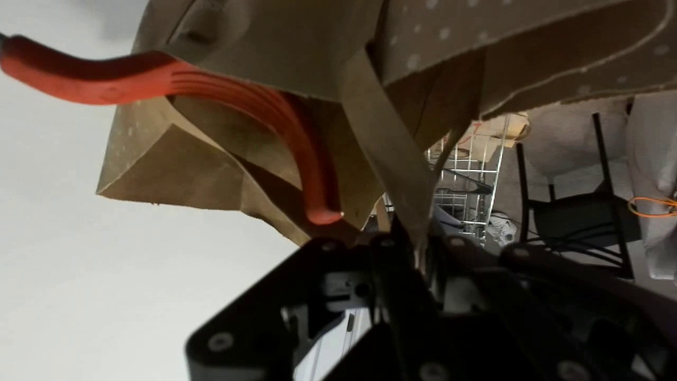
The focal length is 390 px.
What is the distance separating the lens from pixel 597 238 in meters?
1.624

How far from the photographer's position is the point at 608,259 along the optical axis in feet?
5.087

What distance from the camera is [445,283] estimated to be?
123 millimetres

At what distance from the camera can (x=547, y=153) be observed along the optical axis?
2.199 m

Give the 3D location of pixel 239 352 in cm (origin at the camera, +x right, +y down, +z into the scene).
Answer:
(-2.2, 3.4, 8.3)

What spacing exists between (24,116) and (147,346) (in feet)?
1.241

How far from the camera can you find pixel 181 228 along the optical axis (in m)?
0.649

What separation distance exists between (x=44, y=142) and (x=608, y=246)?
1871 mm

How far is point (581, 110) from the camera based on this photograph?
1907 millimetres

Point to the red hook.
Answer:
(307,145)

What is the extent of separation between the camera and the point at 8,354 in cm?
42.0

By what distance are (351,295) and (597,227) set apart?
186.6cm

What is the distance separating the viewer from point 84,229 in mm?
486

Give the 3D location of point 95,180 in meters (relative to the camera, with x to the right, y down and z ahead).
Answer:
(-0.313, -0.015, 0.495)

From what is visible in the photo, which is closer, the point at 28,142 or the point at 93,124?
the point at 28,142

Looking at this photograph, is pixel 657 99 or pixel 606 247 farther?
pixel 606 247

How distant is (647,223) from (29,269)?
1.913 m

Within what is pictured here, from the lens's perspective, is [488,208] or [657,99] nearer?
[488,208]

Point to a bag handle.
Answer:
(391, 145)
